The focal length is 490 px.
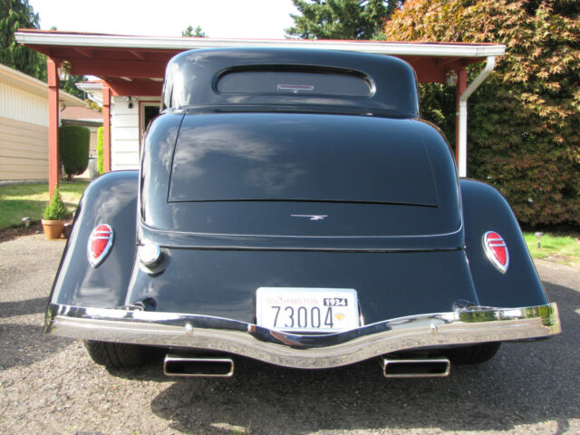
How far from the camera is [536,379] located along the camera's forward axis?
2.77 m

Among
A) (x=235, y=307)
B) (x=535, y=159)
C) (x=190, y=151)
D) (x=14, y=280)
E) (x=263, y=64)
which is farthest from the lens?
(x=535, y=159)

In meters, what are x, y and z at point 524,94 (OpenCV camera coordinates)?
(4.14, -2.17, 8.66)

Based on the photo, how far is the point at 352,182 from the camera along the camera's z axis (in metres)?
2.36

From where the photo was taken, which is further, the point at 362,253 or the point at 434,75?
the point at 434,75

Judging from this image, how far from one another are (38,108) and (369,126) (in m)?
19.6

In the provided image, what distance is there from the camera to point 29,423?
212 centimetres

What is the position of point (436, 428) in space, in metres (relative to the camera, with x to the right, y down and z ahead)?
(0.64, 0.92, 2.15)

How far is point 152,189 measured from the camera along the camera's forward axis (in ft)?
7.72

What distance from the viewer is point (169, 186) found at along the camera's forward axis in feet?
7.68

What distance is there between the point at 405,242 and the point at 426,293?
0.24 metres

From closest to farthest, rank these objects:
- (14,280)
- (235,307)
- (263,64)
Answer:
(235,307), (263,64), (14,280)

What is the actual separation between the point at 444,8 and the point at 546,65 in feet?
7.43

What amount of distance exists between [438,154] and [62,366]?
7.90 feet

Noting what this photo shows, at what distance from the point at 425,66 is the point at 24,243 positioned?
25.1 ft

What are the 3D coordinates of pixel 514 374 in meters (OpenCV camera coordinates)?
(1.30, 0.91, 2.84)

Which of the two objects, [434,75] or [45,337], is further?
[434,75]

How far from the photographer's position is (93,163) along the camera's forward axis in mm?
23359

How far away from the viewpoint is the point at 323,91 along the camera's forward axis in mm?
3016

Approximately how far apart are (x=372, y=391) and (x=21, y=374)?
189 centimetres

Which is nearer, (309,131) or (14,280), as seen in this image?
(309,131)

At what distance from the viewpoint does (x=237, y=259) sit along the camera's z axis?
213 centimetres

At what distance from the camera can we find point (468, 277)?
2.20 m
